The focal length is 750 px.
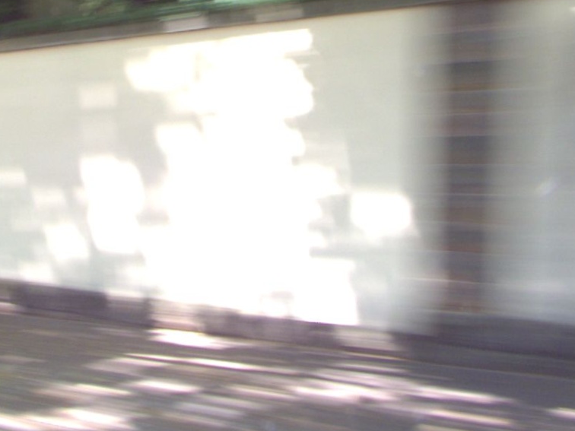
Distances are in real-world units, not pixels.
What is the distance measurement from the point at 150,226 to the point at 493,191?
117 inches

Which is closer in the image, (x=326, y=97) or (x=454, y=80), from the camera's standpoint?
(x=454, y=80)

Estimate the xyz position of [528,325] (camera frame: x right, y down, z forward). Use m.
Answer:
(1.65, 0.74, 5.73)

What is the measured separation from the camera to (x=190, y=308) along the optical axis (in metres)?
6.74

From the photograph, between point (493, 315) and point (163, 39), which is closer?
point (493, 315)

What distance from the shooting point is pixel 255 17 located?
6381 mm

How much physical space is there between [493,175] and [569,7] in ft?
4.00

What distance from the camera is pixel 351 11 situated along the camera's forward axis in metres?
6.09

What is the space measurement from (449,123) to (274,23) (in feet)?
5.41

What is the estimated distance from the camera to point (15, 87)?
295 inches

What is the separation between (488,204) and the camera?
19.0 feet

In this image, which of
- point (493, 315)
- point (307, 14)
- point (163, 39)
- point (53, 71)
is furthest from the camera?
point (53, 71)

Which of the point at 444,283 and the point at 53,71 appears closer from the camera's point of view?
the point at 444,283

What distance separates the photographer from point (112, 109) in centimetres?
703

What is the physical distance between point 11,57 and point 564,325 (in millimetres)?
5633

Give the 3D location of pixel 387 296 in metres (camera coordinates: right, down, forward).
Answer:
(0.75, 0.61, 6.15)

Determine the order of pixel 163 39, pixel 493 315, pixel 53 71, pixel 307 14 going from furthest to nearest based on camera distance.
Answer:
pixel 53 71 → pixel 163 39 → pixel 307 14 → pixel 493 315

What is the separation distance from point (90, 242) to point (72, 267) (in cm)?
34

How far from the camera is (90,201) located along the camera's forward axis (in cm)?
719

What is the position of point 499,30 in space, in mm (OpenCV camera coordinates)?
(1484, -1294, 5741)

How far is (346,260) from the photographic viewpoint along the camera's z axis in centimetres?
625

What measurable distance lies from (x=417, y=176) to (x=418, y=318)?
1.04 m

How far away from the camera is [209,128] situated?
21.9ft
